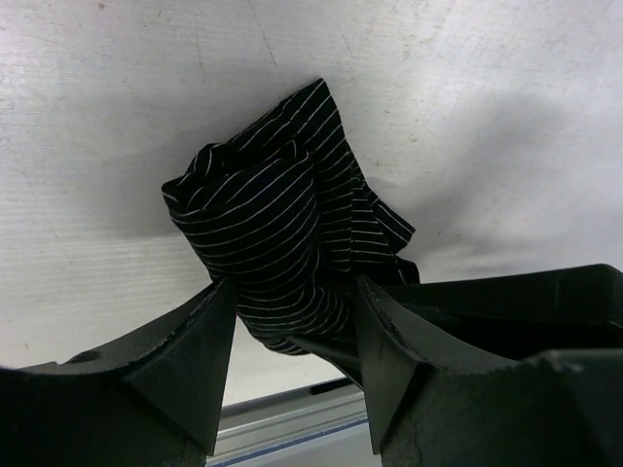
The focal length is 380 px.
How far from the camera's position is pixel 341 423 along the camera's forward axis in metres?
0.383

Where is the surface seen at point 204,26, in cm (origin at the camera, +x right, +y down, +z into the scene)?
(-3.2, -6.6, 11.8)

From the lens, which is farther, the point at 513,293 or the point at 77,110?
the point at 513,293

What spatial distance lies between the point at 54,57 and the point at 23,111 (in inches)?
0.77

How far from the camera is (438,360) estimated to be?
0.071 m

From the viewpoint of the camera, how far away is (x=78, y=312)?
0.170m

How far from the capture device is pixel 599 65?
7.50 inches

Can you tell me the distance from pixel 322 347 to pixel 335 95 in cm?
11.0

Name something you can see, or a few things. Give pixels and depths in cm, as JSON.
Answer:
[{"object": "underwear", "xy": [277, 234], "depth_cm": 14.7}, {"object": "white bench", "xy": [467, 117], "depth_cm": 18.1}]

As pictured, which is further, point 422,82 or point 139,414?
point 422,82

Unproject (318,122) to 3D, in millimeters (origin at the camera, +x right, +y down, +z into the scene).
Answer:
(4, -45, 149)

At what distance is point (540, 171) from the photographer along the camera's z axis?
0.757 ft

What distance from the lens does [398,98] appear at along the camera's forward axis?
16.1 cm

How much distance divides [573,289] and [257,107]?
13.5cm

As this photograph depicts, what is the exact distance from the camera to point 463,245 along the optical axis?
0.252m

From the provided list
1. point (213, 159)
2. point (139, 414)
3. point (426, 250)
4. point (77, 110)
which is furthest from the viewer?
point (426, 250)

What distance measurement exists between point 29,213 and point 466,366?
14.7cm

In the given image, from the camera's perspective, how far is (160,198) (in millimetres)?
150
